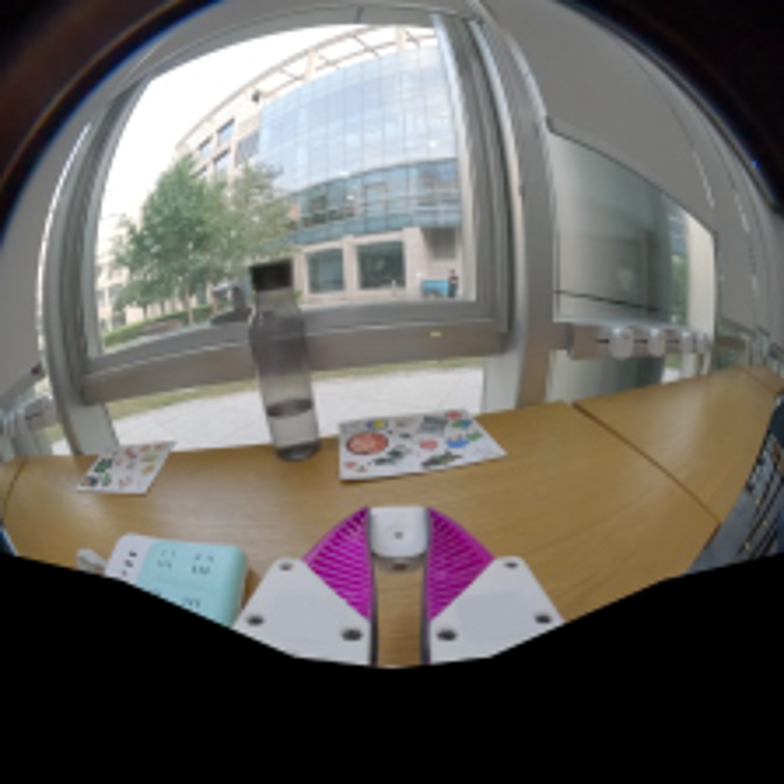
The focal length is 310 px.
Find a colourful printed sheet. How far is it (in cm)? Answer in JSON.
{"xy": [414, 442], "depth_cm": 41.0}
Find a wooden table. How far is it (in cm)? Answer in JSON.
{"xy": [561, 509], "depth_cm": 26.5}
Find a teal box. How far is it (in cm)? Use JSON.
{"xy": [176, 572], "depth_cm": 16.6}
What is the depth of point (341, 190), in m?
0.419
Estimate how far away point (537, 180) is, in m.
0.356
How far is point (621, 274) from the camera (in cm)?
97.4
